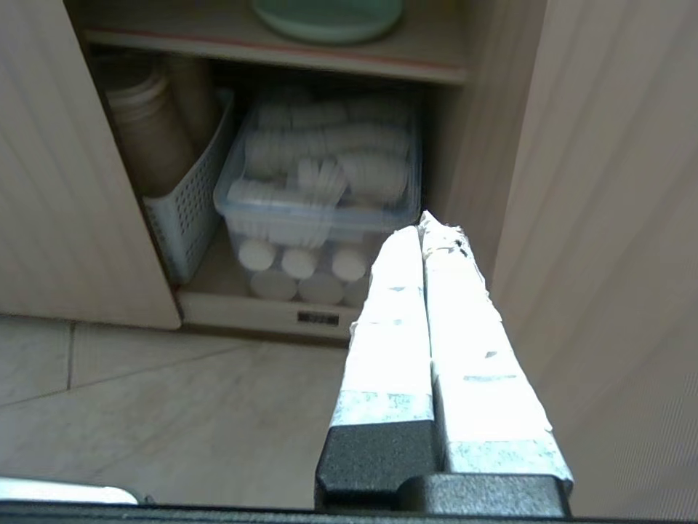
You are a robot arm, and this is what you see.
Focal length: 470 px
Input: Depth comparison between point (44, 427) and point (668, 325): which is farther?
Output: point (44, 427)
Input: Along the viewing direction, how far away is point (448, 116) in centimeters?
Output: 64.5 centimetres
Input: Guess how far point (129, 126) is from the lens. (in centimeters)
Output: 68.9 centimetres
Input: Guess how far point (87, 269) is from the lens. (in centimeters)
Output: 74.5 centimetres
